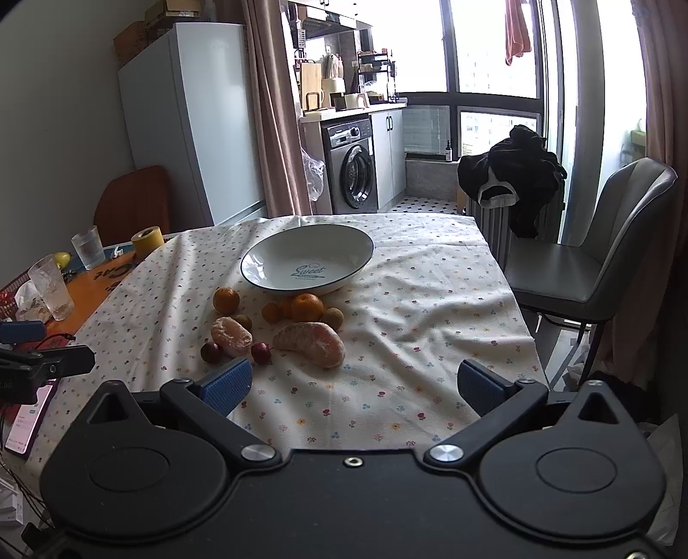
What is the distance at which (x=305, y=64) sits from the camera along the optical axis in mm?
1522

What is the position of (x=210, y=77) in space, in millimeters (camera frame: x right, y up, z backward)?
(-561, 813, -980)

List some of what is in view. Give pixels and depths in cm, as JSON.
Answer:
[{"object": "wrinkly cloth", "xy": [430, 310], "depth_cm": 39.4}, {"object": "bowl", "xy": [308, 259], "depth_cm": 53.7}]

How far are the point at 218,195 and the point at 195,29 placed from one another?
72.0cm

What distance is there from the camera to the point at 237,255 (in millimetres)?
592

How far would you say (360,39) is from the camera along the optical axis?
8.021 feet

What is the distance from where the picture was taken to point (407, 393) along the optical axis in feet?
0.983

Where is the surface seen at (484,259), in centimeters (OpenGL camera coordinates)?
(21.6, 3.9, -49.5)

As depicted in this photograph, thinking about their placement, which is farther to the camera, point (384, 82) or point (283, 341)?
point (384, 82)

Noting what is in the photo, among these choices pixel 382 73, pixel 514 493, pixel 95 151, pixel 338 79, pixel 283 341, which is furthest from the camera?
pixel 382 73

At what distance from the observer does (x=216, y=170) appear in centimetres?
115.1

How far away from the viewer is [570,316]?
858 millimetres

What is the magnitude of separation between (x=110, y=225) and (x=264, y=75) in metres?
0.970

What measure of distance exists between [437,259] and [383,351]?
21.7cm

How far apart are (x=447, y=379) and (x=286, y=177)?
1.318 metres

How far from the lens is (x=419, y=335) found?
14.50 inches

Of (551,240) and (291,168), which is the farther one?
(291,168)

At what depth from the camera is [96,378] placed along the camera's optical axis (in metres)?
0.330
